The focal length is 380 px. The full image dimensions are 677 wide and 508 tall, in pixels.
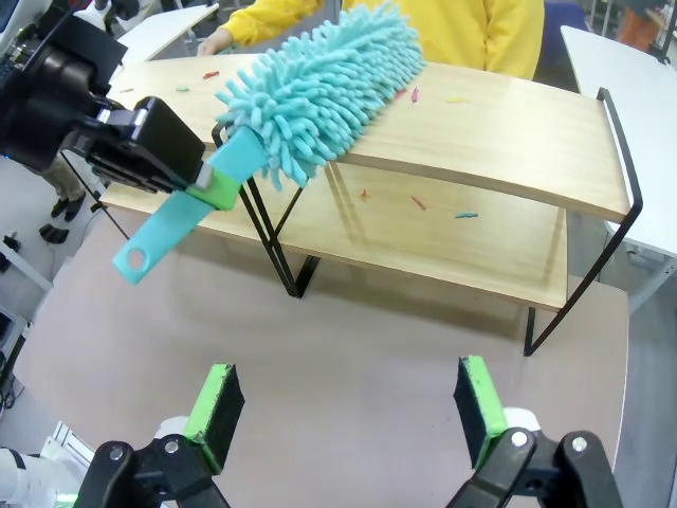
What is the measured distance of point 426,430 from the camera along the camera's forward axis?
0.509 metres

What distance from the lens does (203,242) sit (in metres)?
0.748

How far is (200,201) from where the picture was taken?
24.8cm

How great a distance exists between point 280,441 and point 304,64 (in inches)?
19.59

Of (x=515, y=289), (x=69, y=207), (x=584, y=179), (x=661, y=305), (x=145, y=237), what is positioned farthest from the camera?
(x=69, y=207)

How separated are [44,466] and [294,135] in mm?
824

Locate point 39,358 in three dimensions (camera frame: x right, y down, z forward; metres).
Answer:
(-0.667, 0.215, 0.643)

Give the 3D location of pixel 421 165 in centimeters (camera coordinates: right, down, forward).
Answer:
(7.2, -8.4, 32.2)

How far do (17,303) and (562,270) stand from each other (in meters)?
2.634

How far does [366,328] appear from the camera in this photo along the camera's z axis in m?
0.609

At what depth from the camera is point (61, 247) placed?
192.1 centimetres

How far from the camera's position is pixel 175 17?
1.686m

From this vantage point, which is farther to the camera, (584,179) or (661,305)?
(661,305)

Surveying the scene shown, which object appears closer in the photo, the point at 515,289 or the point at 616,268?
the point at 515,289

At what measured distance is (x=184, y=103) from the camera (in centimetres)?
44.1

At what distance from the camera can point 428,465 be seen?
1.572ft

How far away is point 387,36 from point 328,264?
1.356ft

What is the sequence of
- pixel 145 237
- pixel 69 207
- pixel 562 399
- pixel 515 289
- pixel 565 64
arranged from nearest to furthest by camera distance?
pixel 145 237 → pixel 515 289 → pixel 562 399 → pixel 565 64 → pixel 69 207

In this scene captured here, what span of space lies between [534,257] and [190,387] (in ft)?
1.849

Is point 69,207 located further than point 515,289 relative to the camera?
Yes

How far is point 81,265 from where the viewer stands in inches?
30.14

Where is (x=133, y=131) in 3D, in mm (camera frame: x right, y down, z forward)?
(-104, -66, 166)

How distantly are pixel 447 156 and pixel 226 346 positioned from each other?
0.477 m
